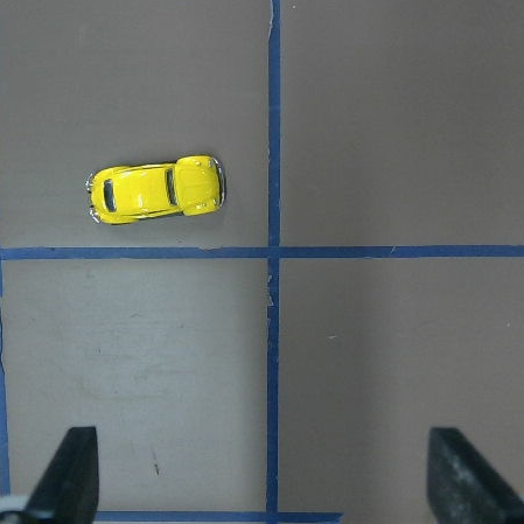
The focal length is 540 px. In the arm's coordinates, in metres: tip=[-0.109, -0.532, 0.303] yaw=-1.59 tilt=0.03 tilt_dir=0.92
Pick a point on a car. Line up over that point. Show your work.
Car: at (188, 186)
Going straight down, the gripper lands at: (241, 281)
Offset right in the picture ≈ -0.043 m
Offset up in the picture ≈ 0.082 m
Picture right, in the arm's axes = (cos(yaw), sin(yaw)) = (cos(-1.59), sin(-1.59)) = (-0.019, -1.000)
Picture up, in the arm's axes = (-sin(yaw), cos(yaw)) = (1.000, -0.019)
Move = offset right × picture right + offset up × picture up = -0.043 × (-0.019, -1.000) + 0.082 × (1.000, -0.019) = (0.083, 0.041) m
Goal = tip + move = (-0.109, -0.532) + (0.083, 0.041) = (-0.026, -0.491) m
Distance to move = √(0.083² + 0.041²) = 0.093 m
Lined up to begin with (within 0.02 m)? 0.093 ≥ 0.02, so no
